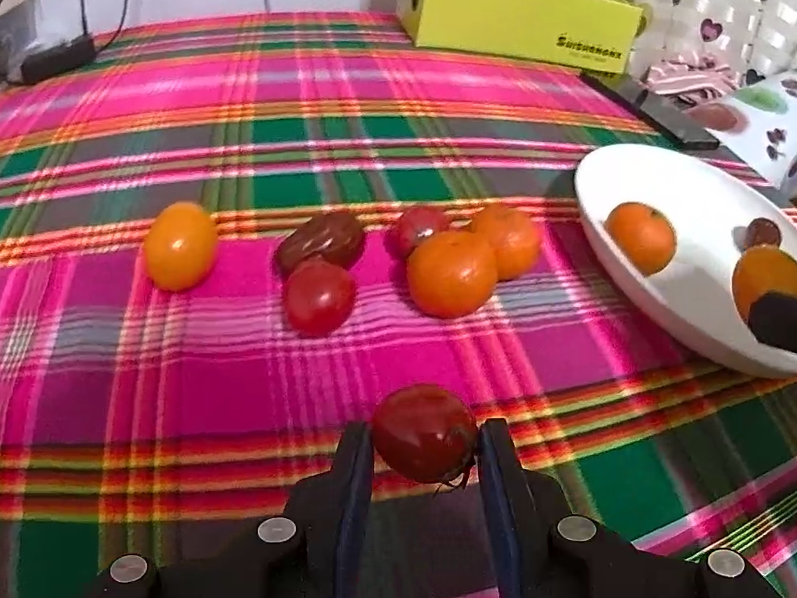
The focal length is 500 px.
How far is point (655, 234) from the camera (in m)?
0.226
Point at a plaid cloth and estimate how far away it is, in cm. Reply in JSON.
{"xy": [14, 417], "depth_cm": 14.1}
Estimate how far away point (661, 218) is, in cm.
23.0
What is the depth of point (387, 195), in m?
0.267
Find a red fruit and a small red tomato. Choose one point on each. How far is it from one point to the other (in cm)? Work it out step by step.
Red fruit: pixel (422, 221), depth ≈ 22.1 cm
Small red tomato: pixel (422, 428), depth ≈ 11.1 cm
Offset in the image plane ≈ 6.6 cm
Depth offset = 22.1 − 11.1 = 11.0 cm
Straight-line distance = √(offset in the image plane² + depth offset²) = √(6.6² + 11.0²) = 12.8 cm
